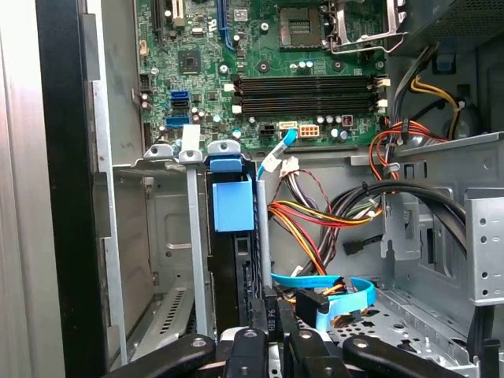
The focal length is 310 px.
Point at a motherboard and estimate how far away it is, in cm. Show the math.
Position in the image: (247, 70)
Endpoints: (139, 74), (383, 74)
Apparent size = 383 - 139 = 244 px
Physical size ≈ 23.6 cm
Distance = focal length * physical size / apparent size = 310 * 23.6 / 244 = 30.0 cm
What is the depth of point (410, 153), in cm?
27.1
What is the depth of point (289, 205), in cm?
26.7
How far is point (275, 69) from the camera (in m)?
0.304
